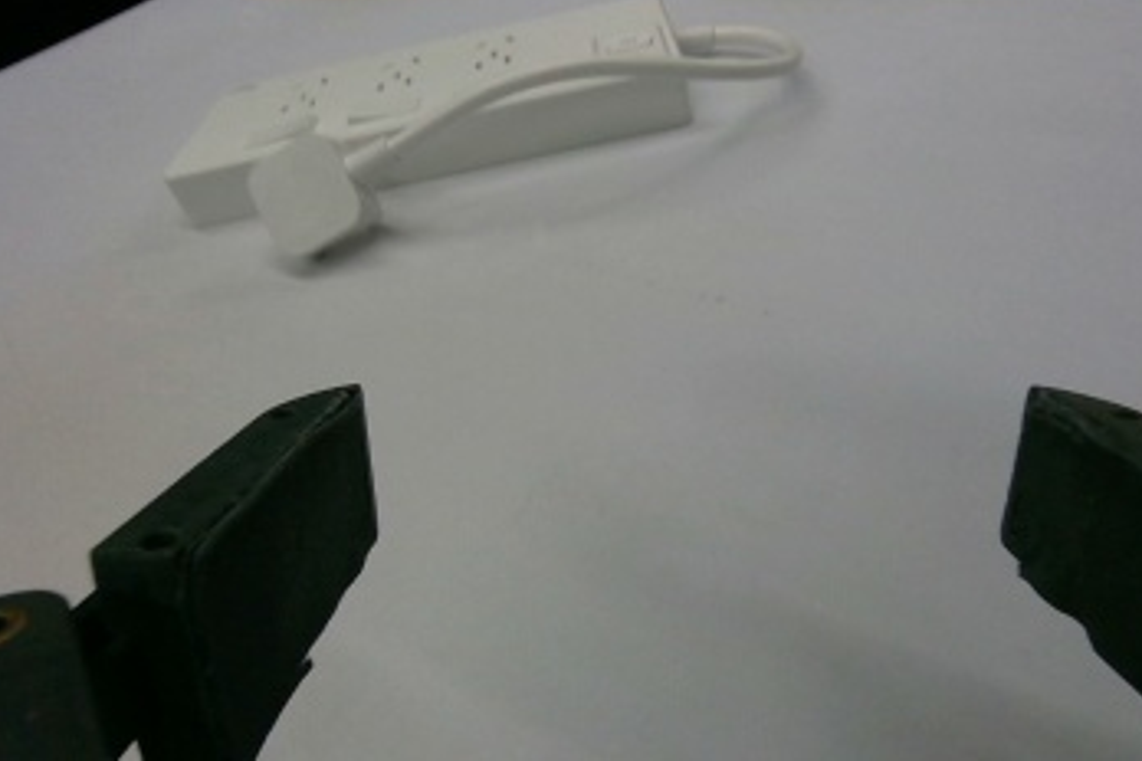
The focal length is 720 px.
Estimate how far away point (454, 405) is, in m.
0.20
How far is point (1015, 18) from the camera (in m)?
0.30
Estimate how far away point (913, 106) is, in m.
0.26
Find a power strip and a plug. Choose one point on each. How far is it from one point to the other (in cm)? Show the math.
Power strip: at (356, 100), depth ≈ 30.1 cm
Plug: at (316, 208), depth ≈ 24.7 cm
Gap in the image plane ≈ 5.9 cm
Depth gap = 30.1 − 24.7 = 5.4 cm
Straight-line distance = √(gap in the image plane² + depth gap²) = √(5.9² + 5.4²) = 8.0 cm
